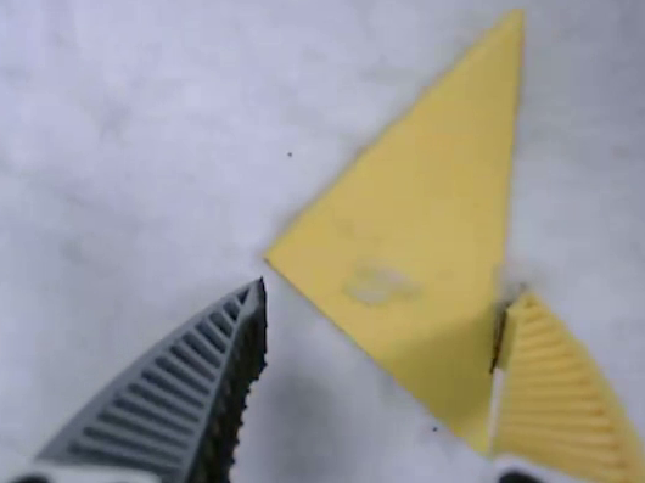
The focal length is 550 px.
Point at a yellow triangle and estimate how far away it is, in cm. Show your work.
Position in the image: (397, 252)
Edges: (302, 213), (505, 232)
Apparent size = sqrt((505 - 302)**2 + (232 - 213)**2) = 204 px
Actual size ~ 4.3 cm
Distance from the camera = focal length * actual size / apparent size = 550 * 4.3 / 204 = 11.6 cm
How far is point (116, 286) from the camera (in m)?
0.14
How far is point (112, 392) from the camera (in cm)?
9.1
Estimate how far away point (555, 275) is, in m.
0.12
